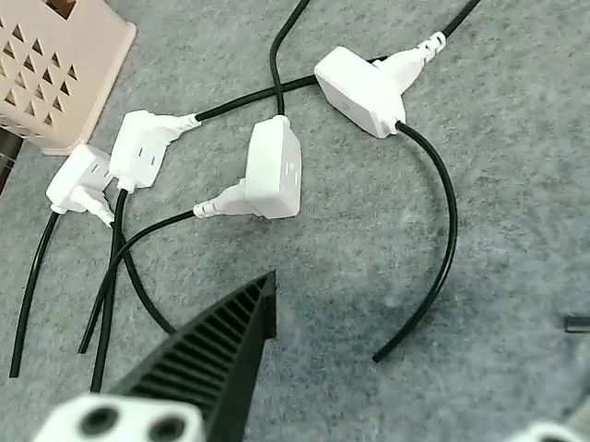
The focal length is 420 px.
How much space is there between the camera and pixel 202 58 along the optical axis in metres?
0.322

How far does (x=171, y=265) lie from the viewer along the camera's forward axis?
0.824 feet

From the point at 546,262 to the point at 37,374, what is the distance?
0.297 meters

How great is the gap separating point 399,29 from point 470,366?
184 mm

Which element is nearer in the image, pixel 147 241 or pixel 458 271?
pixel 458 271

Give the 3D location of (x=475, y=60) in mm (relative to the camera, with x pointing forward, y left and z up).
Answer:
(206, -89, 80)

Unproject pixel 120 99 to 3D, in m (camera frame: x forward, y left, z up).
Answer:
(0.359, 0.150, 0.105)

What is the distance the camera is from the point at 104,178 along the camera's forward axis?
30.9 cm

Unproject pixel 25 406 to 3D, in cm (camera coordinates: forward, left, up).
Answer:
(26.5, 17.2, -11.8)

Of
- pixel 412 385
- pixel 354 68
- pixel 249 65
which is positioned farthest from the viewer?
pixel 249 65

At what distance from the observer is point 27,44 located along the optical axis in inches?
12.12

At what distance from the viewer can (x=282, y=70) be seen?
272mm

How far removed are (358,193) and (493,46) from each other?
97 millimetres

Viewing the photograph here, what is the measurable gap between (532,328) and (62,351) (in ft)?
0.873

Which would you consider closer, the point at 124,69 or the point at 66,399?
the point at 66,399

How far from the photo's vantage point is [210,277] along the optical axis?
0.233m

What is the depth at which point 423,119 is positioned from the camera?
20.8cm

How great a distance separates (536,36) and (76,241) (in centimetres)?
31.4

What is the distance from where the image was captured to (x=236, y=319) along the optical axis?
0.109 meters

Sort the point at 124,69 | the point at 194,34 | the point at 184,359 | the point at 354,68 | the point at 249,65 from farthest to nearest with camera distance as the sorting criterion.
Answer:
1. the point at 124,69
2. the point at 194,34
3. the point at 249,65
4. the point at 354,68
5. the point at 184,359

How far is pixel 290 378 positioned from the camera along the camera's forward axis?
0.189 meters

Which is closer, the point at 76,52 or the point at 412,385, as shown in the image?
the point at 412,385

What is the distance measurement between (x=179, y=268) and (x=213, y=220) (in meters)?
0.035
